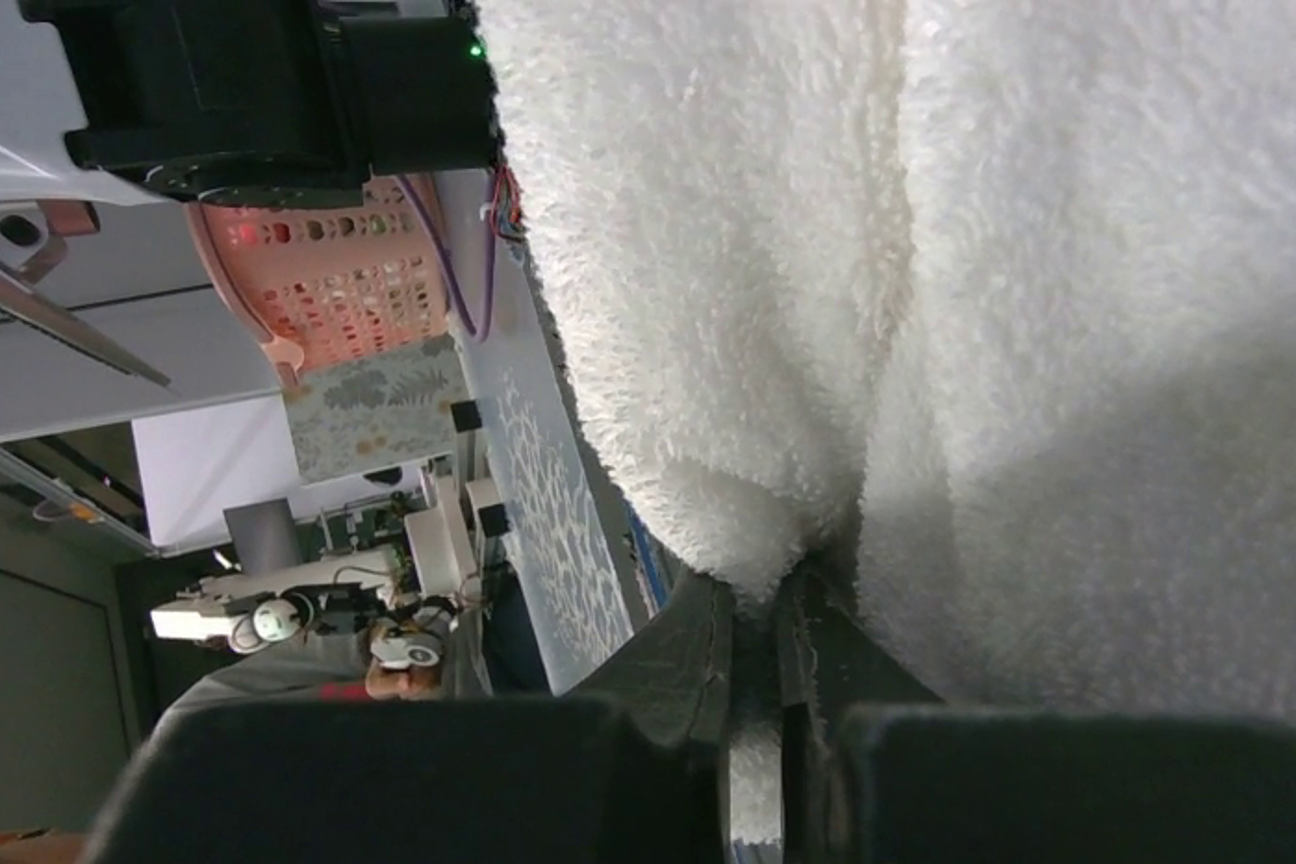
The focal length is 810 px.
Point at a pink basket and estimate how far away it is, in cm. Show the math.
Position in the image: (325, 279)
Edge pixels: (225, 301), (425, 232)
Size in the image = sqrt((425 - 225)**2 + (301 - 232)**2) = 212 px
Actual size ~ 16.2 cm
Distance = focal length * actual size / size in the image = 810 * 16.2 / 212 = 61.9 cm
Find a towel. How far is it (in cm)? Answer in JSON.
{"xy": [1046, 286], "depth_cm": 9.2}
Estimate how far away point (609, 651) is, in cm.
45.3
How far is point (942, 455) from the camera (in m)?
0.107
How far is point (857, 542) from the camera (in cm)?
12.2
